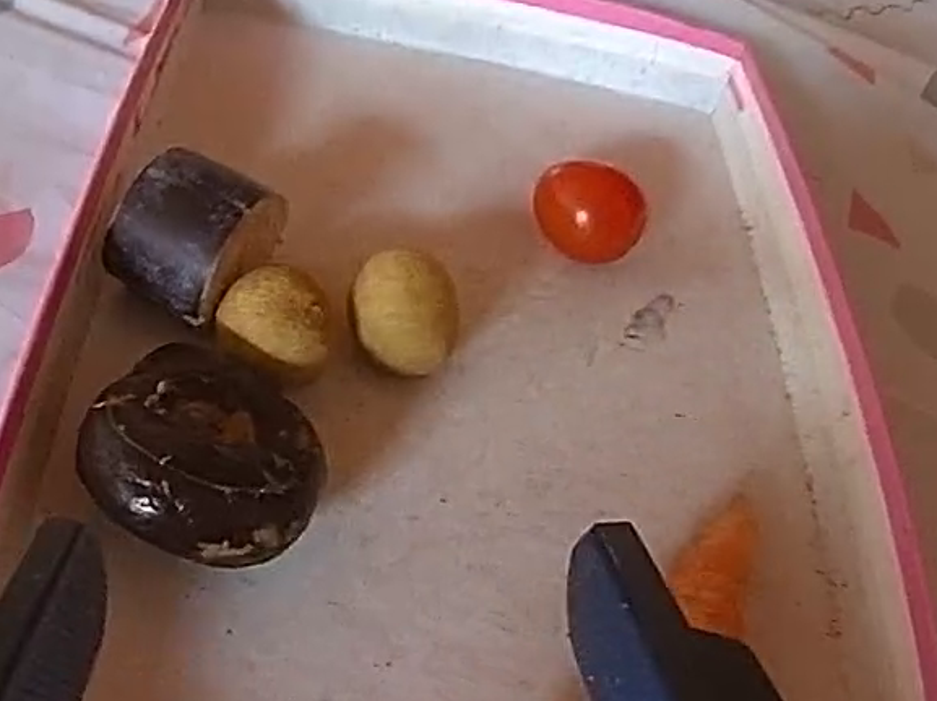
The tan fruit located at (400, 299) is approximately 2.4 centimetres in width.
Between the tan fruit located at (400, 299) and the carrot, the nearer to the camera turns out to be the carrot.
